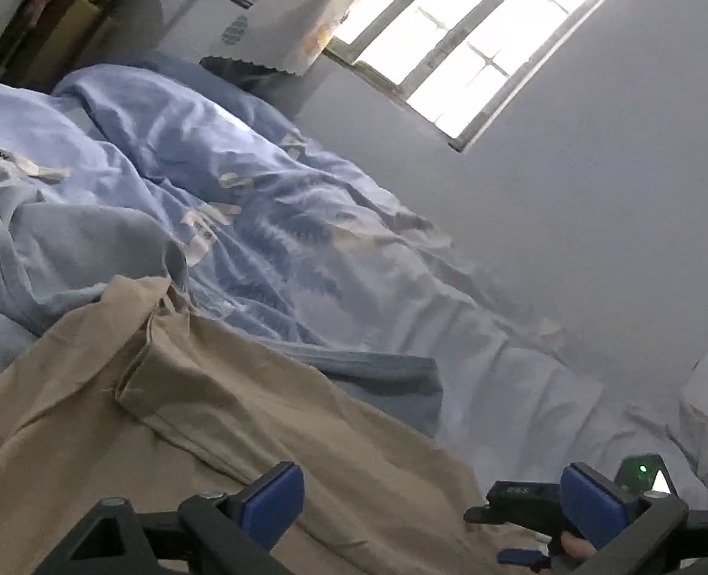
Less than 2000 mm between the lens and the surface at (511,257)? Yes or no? Yes.
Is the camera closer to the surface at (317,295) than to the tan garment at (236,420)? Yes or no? No.
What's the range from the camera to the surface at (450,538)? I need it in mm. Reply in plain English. 347 mm, roughly.
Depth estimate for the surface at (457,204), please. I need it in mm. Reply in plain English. The surface at (457,204) sits about 1233 mm away.
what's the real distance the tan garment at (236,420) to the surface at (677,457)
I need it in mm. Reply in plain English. Looks like 1051 mm.
